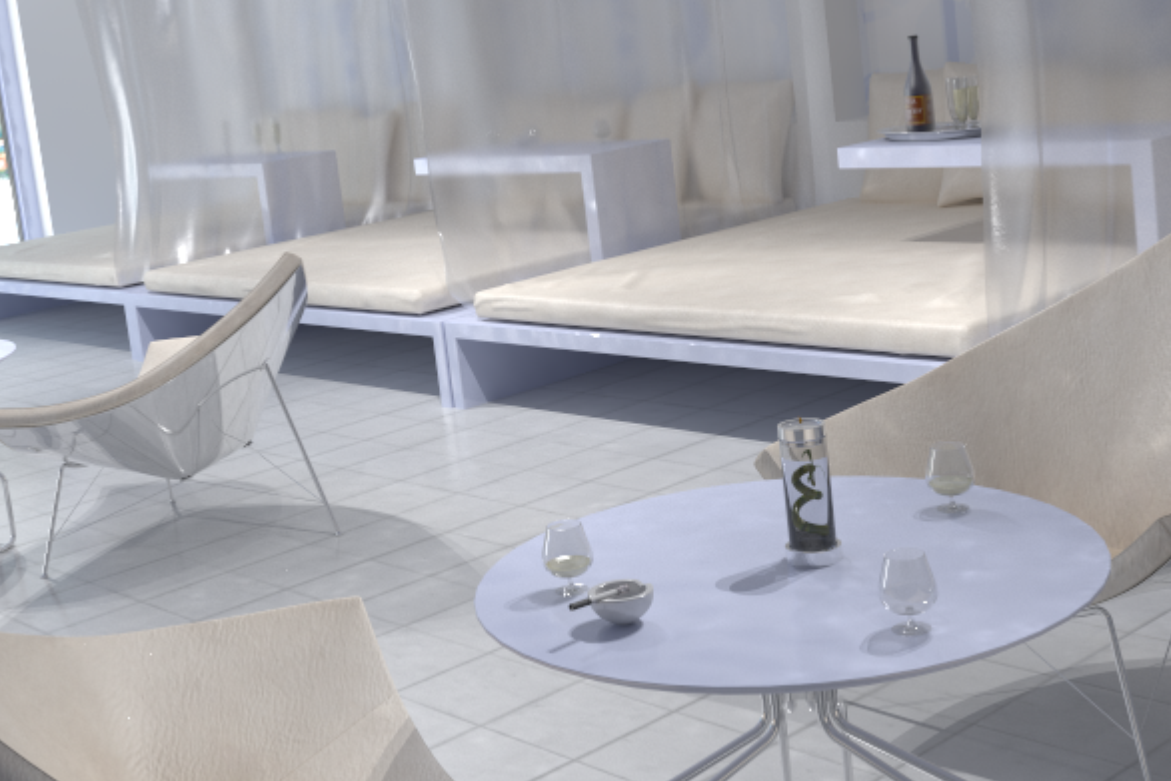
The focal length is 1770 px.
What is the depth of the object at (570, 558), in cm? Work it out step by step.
Edges: (559, 519), (576, 596)
Actual size ≈ 10.5 cm
Size in the image = √((576 − 559)² + (596 − 519)²) = 79 px
Distance = focal length × actual size / size in the image = 1770 × 10.5 / 79 = 235.3 cm
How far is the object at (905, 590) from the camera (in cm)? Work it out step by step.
Edges: (908, 547), (908, 634)
Actual size ≈ 10.1 cm
Size in the image = 634 − 547 = 87 px
Distance = focal length × actual size / size in the image = 1770 × 10.1 / 87 = 205.5 cm
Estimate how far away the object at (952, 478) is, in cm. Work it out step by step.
Edges: (952, 441), (952, 515)
Actual size ≈ 10.4 cm
Size in the image = 515 − 441 = 74 px
Distance = focal length × actual size / size in the image = 1770 × 10.4 / 74 = 248.8 cm
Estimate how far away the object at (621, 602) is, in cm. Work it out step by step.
Edges: (589, 601), (653, 601)
Actual size ≈ 8.0 cm
Size in the image = 653 − 589 = 64 px
Distance = focal length × actual size / size in the image = 1770 × 8.0 / 64 = 221.2 cm
